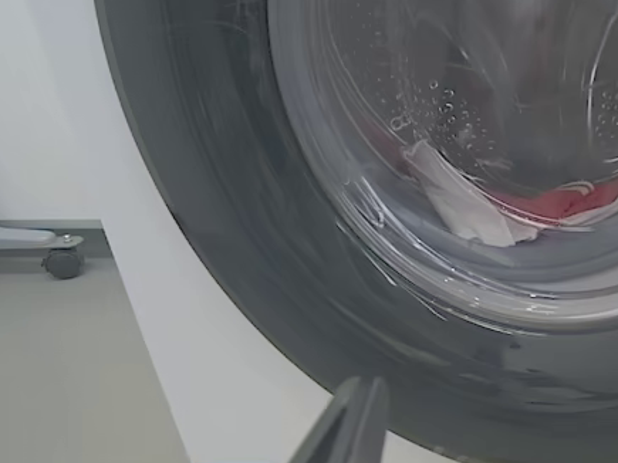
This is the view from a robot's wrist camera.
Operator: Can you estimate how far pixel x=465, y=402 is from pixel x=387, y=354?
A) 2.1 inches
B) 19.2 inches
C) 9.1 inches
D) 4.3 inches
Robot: A)
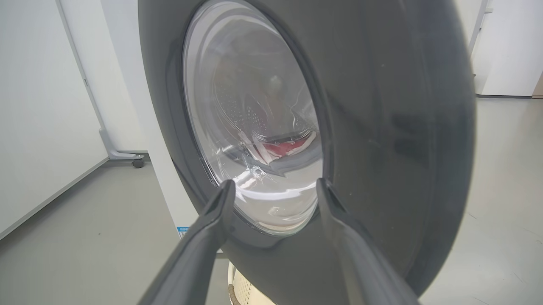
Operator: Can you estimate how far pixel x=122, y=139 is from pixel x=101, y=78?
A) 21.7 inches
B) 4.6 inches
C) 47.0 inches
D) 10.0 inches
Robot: D)
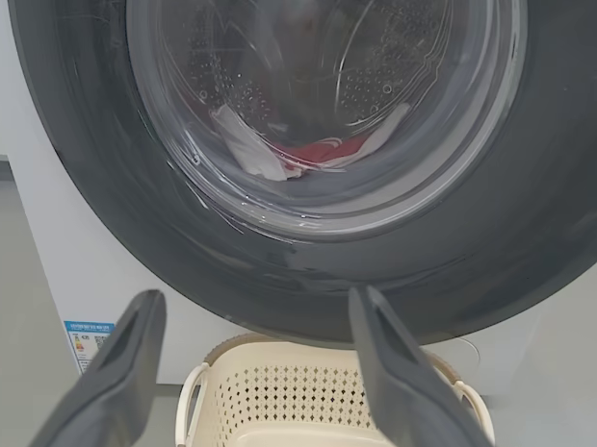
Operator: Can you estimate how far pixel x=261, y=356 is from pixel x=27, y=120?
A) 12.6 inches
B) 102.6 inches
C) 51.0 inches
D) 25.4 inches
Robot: A)
